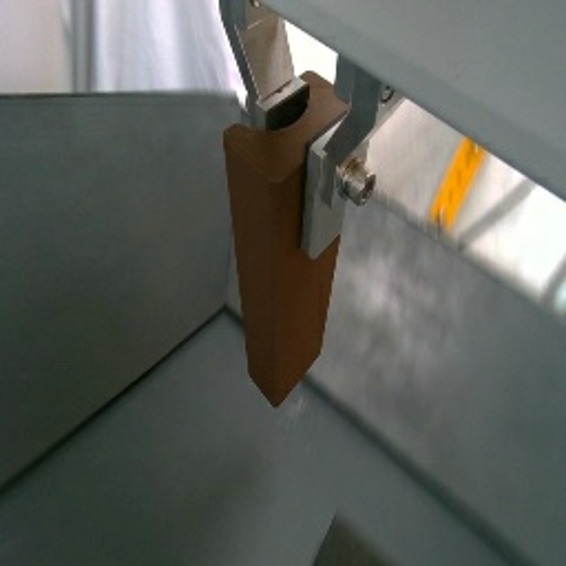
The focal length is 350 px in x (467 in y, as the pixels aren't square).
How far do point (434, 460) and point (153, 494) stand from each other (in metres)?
0.29

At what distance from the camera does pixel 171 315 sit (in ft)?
1.24

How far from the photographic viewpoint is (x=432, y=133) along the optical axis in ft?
1.60

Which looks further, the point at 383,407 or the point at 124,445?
the point at 383,407

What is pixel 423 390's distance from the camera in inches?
15.37

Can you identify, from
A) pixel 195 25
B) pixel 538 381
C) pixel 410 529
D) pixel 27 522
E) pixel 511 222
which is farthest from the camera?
pixel 195 25

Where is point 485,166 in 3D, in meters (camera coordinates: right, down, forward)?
(0.290, -0.124, 0.477)

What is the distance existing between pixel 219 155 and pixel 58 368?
28.0 cm

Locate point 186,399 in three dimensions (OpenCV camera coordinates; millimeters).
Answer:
(-90, 86, 349)

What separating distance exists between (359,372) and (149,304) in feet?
0.79

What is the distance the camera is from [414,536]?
0.33m

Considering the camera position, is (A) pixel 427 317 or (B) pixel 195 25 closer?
(A) pixel 427 317

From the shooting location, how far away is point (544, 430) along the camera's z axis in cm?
36.6

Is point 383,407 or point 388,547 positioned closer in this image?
point 388,547

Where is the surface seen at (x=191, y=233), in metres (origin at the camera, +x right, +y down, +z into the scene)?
(-0.101, -0.047, 0.412)

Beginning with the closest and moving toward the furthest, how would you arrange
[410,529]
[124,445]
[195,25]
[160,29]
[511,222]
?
[124,445]
[410,529]
[511,222]
[195,25]
[160,29]

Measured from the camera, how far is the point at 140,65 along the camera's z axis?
70.3 cm

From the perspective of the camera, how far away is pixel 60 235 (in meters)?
0.29

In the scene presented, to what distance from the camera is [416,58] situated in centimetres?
7.6

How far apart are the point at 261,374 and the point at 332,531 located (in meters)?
0.12

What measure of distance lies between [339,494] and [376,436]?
0.08m

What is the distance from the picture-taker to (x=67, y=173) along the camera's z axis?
0.30 metres

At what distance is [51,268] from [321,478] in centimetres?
28.2
